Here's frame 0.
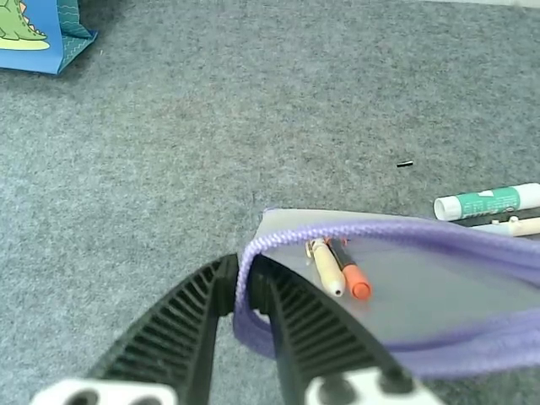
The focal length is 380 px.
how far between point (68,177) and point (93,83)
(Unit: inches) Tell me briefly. Roughly 2.9 inches in a straight line.
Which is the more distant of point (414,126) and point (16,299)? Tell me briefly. Point (414,126) is further.
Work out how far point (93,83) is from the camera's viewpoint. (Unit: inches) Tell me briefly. It's roughly 11.4 inches from the lens.
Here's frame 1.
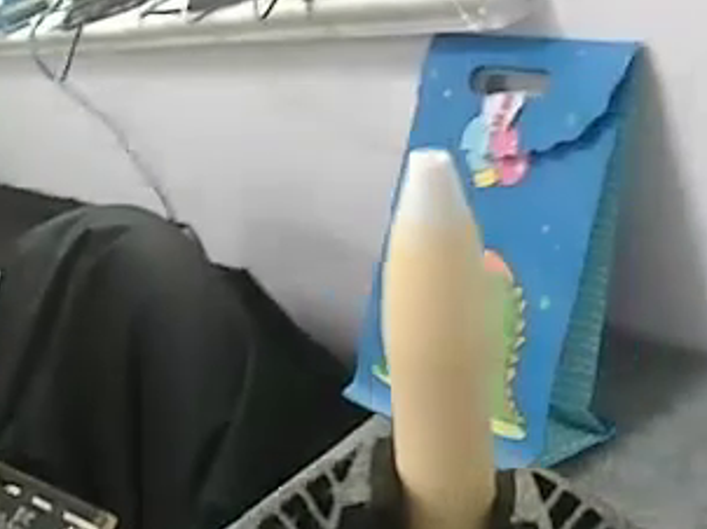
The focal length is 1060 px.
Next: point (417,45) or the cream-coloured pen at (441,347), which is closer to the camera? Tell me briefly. The cream-coloured pen at (441,347) is closest.
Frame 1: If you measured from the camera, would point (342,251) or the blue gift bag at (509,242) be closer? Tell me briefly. The blue gift bag at (509,242) is closest.
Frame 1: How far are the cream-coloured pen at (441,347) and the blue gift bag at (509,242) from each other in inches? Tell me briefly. Close to 22.0 inches.
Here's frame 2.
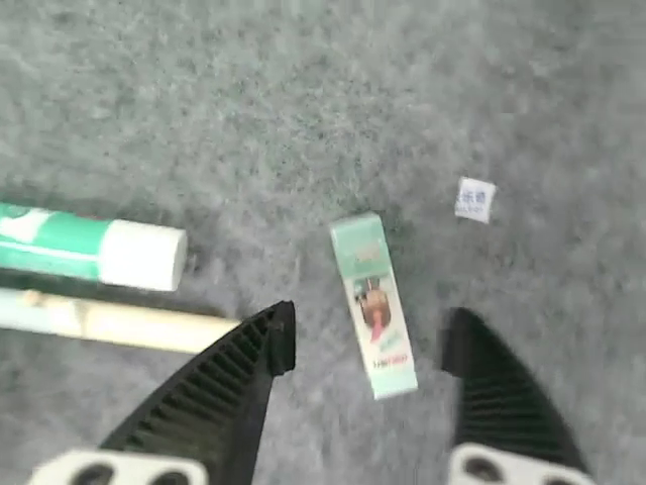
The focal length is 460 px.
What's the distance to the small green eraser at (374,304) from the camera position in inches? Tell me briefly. The depth is 6.3 inches.
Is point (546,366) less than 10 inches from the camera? Yes
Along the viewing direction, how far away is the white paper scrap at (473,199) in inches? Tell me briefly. Somewhere near 6.5 inches.
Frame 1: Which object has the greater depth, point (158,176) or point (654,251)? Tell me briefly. Point (158,176).
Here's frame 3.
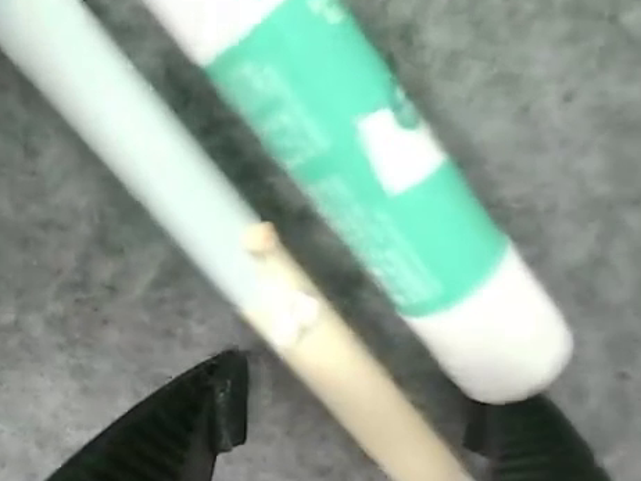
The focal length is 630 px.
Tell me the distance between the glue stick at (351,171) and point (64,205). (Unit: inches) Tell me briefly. Estimated: 2.1 inches.
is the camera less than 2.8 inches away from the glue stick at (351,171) No
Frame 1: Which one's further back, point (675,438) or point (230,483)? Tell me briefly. The more distant is point (230,483).
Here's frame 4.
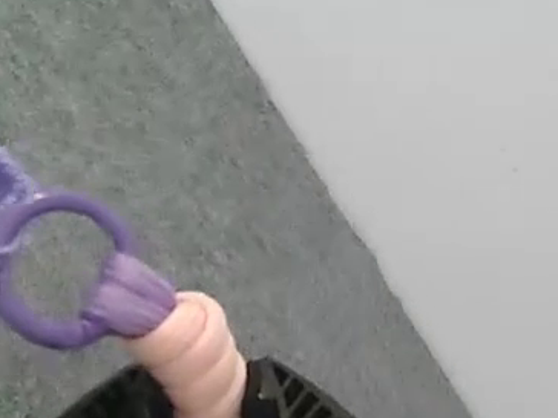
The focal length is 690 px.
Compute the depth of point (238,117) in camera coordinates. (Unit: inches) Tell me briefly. 18.8 inches or so.
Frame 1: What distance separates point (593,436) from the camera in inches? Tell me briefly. 25.1 inches or so.
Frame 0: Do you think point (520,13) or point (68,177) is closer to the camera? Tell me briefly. Point (68,177) is nearer the lens.
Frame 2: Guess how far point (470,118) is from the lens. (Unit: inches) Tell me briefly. About 6.3 inches from the camera.
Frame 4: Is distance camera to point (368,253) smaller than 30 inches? Yes
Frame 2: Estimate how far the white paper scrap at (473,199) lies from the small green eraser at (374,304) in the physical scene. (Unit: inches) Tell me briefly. My estimate is 2.1 inches.
